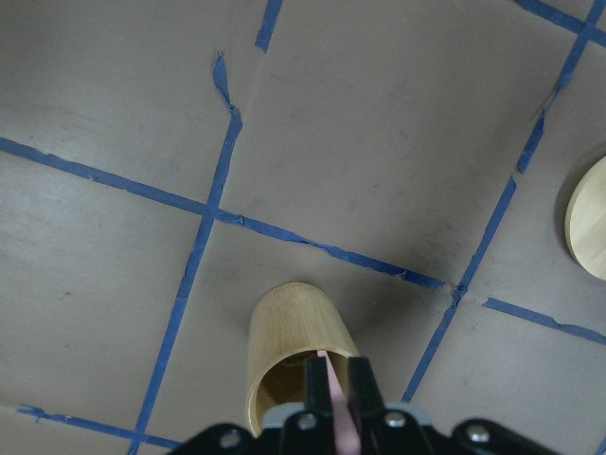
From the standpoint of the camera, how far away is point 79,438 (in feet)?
1.373

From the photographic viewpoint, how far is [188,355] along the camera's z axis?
40.1cm

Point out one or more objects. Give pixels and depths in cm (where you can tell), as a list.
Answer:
- chopstick (333, 389)
- holder (289, 340): 29.2 cm

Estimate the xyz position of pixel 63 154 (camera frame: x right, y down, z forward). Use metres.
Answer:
(-0.192, -0.055, 0.342)

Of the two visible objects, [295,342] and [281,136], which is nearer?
[295,342]

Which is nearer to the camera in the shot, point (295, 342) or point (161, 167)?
point (295, 342)

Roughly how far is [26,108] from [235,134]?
157mm

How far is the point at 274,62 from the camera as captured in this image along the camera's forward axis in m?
0.334

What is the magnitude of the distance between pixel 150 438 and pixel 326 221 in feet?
0.902

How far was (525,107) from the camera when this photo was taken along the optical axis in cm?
35.8

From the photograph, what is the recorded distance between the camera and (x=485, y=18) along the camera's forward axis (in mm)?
336

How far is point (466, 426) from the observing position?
0.357 feet

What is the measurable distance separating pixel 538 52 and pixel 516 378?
304mm

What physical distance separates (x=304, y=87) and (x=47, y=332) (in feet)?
1.005

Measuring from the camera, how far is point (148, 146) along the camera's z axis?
345mm

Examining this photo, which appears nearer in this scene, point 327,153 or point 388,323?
point 327,153

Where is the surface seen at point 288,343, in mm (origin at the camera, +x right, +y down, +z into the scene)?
(-13, 78, 289)

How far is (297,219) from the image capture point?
0.371 meters
